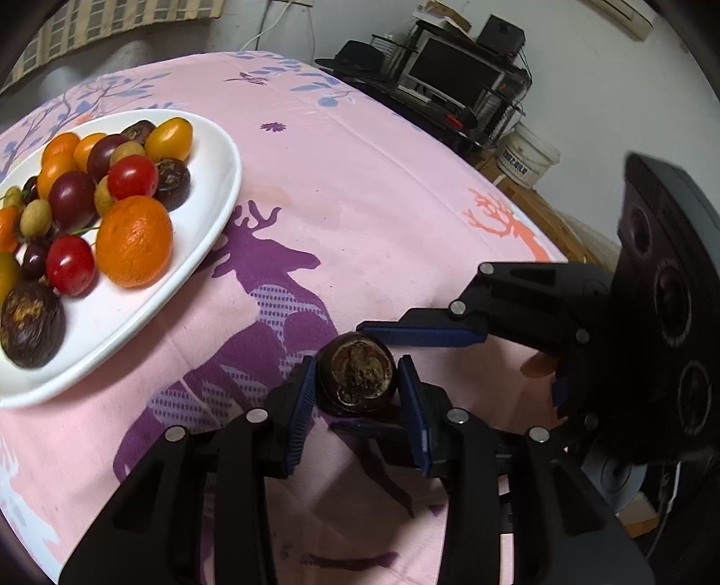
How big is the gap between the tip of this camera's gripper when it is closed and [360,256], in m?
0.076

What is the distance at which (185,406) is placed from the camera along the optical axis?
0.313ft

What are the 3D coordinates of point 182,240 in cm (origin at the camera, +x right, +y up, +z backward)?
(-9.6, 3.1, -12.9)

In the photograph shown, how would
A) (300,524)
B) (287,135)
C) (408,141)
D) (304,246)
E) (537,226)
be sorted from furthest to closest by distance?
(537,226) → (408,141) → (287,135) → (304,246) → (300,524)

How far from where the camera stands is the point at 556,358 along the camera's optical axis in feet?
0.351

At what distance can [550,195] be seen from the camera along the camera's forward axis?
107.1 cm

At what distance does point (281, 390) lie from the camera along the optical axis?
9.5 cm

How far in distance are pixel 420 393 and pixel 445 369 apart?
0.226 feet

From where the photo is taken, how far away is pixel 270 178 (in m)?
0.191

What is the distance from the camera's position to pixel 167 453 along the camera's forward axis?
0.176ft

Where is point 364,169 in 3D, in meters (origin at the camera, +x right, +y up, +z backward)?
(0.008, 0.116, -0.234)

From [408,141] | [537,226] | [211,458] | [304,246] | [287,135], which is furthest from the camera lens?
[537,226]

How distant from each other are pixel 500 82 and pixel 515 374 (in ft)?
4.065

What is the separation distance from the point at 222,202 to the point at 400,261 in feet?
0.392

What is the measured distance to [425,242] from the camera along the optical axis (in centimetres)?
20.7

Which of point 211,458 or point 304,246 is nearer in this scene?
point 211,458

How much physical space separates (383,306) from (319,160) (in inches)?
5.82

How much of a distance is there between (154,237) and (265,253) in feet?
0.221

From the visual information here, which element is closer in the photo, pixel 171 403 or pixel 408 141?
pixel 171 403

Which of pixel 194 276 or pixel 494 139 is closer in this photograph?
pixel 194 276

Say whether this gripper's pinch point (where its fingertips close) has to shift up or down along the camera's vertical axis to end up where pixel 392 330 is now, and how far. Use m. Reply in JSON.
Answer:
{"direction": "up", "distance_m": 0.019}

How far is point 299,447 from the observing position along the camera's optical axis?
0.256ft

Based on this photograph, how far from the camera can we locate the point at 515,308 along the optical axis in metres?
0.112

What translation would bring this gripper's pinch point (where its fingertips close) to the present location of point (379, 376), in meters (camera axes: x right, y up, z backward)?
(0.010, 0.002, 0.019)

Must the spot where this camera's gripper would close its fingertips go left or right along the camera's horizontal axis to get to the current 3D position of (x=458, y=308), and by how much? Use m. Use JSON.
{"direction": "right", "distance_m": 0.047}

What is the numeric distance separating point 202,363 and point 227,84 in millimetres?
390

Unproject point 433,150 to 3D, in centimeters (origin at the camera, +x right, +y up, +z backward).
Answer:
(9.9, 18.8, -31.1)
